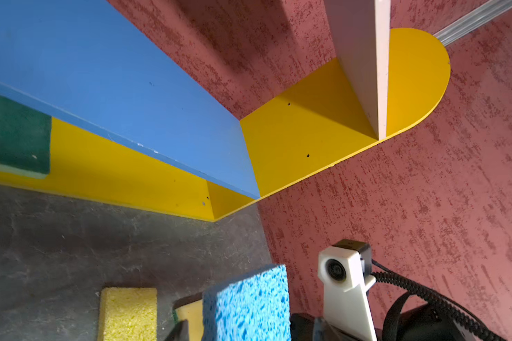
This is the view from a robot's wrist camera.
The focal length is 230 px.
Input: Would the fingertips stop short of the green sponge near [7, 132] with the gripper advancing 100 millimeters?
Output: yep
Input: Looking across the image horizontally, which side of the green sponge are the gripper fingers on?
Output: right
